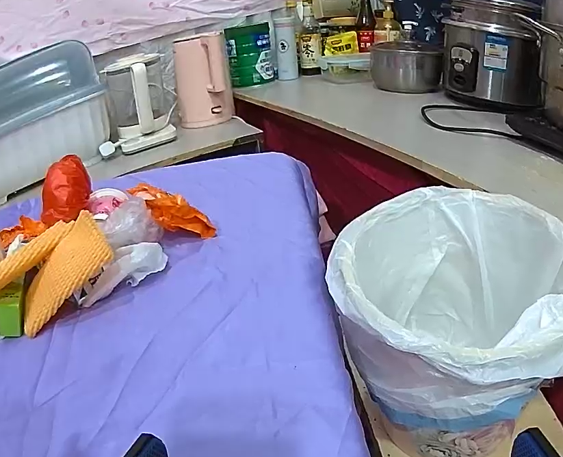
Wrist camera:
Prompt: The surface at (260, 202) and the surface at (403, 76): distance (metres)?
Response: 0.57 m

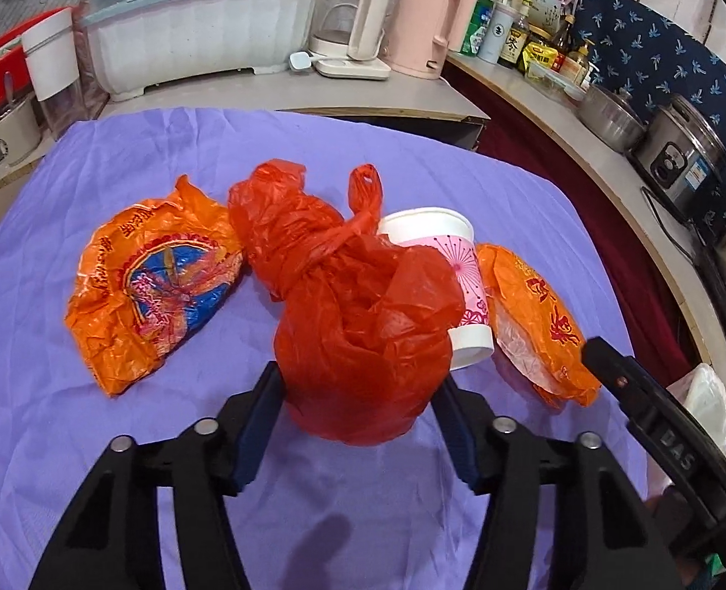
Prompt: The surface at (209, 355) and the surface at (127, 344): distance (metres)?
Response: 0.05 m

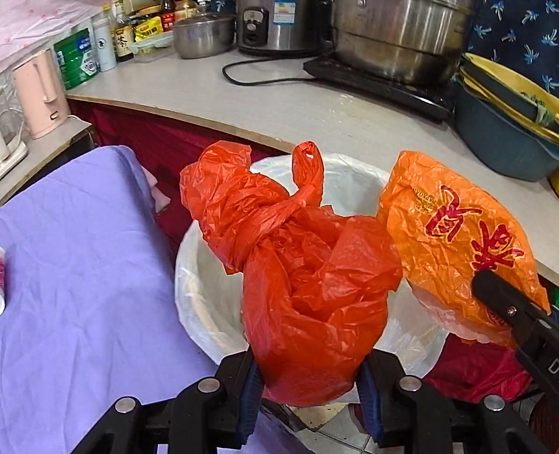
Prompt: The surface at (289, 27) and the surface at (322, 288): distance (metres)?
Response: 0.69 m

